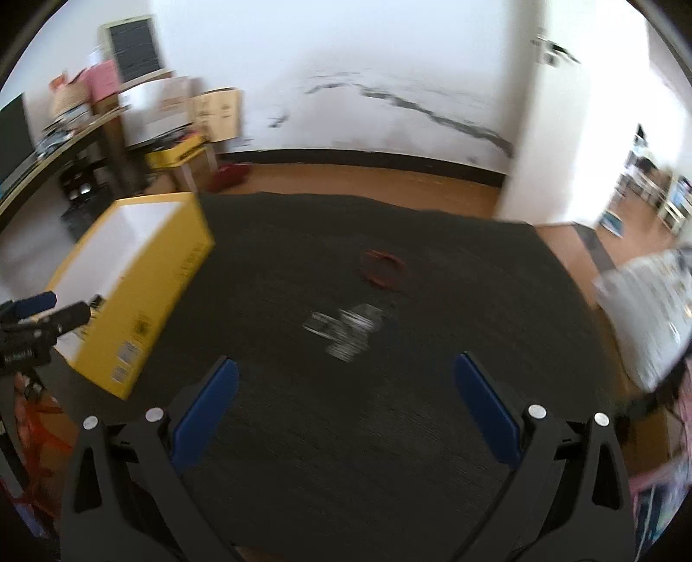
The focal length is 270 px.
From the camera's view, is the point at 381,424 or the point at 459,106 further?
the point at 459,106

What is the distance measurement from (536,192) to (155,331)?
1470 millimetres

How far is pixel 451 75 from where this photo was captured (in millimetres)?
1022

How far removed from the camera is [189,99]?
1.124m

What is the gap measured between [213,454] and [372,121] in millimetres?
1612

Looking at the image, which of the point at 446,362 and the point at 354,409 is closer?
the point at 354,409

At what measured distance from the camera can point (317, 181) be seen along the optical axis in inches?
57.02

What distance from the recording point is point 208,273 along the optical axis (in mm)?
381

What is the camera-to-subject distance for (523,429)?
0.061 m

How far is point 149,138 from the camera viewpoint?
3.132 ft

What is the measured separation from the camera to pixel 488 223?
46.1 centimetres

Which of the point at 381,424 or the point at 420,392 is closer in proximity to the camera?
the point at 381,424

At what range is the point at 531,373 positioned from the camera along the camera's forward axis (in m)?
0.265

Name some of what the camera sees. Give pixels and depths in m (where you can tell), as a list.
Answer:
- box [143, 276]: 0.275 m
- red bracelet [383, 269]
- dark tabletop [346, 432]: 0.238 m

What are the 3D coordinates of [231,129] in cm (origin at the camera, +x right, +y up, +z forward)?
(-73.4, 97.4, 135.1)

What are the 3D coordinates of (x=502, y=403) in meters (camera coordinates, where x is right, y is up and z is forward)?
(0.052, -0.040, 0.071)

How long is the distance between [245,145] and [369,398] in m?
1.822

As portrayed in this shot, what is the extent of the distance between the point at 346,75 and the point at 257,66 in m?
0.542
